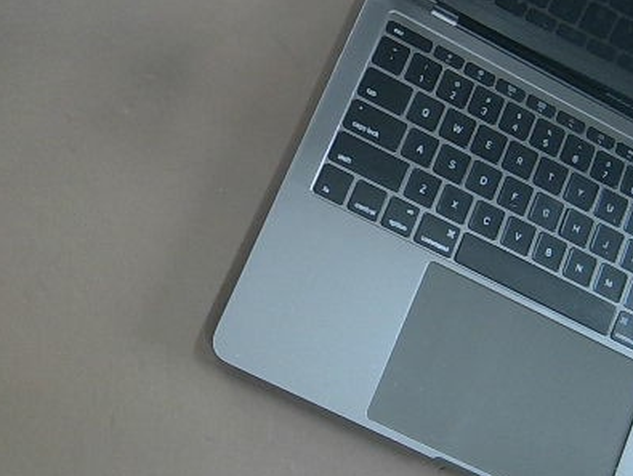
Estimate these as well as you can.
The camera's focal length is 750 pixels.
Input: Please report the distance between the lens and the spot at pixel (558, 322). [mm] Digits only.
Output: 410
Input: what depth is the spot at pixel (558, 221) at
[mm] Digits only.
Output: 413
Input: Distance of the spot at pixel (335, 2) from the lens (mm)? Digits only.
Output: 391
Input: the depth at the spot at pixel (555, 390) (mm)? Digits only.
Output: 407
Input: I want to know how far the spot at pixel (268, 271) is from the camera. [mm] Digits only.
Output: 368
Input: What is the direct line distance between the spot at pixel (558, 221) and the spot at pixel (260, 228) (mm)? Digits only.
Output: 162
Input: Depth of the spot at pixel (260, 228) from the viewer (mm)? Digits only.
Output: 373
